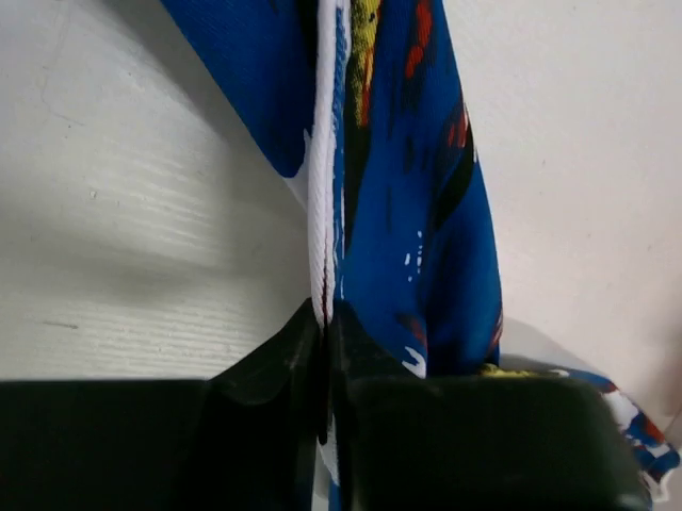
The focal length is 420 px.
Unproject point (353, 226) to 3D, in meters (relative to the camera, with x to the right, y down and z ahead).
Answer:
(0.004, -0.014, 0.164)

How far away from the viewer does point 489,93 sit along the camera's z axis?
18.6 centimetres

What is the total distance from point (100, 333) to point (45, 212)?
4.2cm

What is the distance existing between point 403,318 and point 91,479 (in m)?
0.17

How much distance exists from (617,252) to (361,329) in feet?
0.86

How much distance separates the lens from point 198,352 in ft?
0.51

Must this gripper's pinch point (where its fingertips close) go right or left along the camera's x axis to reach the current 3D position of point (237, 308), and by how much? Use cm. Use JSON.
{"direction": "left", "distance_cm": 3.5}

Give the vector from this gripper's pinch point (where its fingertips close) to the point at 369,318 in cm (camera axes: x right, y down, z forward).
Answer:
(1.7, 0.9, 3.1)

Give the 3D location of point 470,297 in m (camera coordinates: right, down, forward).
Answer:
(0.061, 0.017, 0.202)

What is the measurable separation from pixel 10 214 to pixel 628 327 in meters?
0.41

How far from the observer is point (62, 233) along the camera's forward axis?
0.12 meters

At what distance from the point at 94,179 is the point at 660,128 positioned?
31.9 cm

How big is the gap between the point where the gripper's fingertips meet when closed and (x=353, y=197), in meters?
0.04

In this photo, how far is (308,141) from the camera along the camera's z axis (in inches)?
5.48

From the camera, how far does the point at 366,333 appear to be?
0.348 feet

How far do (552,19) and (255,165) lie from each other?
15.6 centimetres

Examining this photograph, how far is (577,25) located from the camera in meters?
0.20

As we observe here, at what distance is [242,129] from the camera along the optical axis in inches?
5.41

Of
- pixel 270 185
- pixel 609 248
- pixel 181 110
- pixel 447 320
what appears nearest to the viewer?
pixel 181 110

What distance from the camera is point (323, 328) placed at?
0.404 ft

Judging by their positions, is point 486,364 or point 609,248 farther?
point 609,248

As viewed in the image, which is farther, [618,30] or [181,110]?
[618,30]

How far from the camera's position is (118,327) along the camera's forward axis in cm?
13.9

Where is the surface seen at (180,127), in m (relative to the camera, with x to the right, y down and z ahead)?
(-0.051, -0.042, 0.129)

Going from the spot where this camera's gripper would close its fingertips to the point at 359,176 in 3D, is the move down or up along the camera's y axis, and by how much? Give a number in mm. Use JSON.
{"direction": "up", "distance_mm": 48}

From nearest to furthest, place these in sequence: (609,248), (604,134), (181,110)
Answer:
(181,110) → (604,134) → (609,248)
